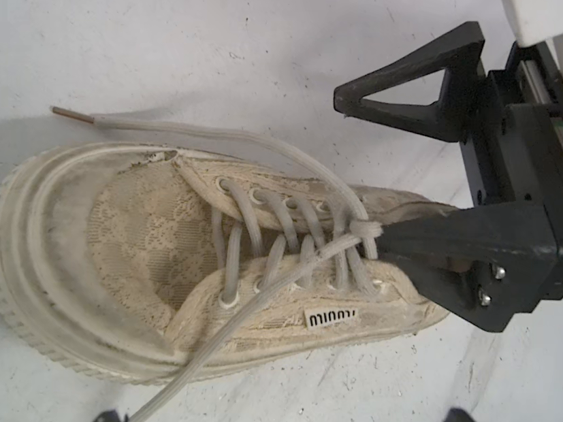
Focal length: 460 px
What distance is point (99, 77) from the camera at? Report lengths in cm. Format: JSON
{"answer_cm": 22.5}
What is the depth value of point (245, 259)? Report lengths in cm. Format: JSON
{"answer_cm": 19.4}
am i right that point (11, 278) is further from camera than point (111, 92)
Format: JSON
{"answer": false}
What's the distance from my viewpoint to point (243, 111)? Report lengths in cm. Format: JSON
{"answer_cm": 27.2}
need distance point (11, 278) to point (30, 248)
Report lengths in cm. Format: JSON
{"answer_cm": 1.2}
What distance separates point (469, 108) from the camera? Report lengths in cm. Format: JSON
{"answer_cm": 25.0}
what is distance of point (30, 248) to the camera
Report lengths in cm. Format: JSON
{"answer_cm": 15.4}
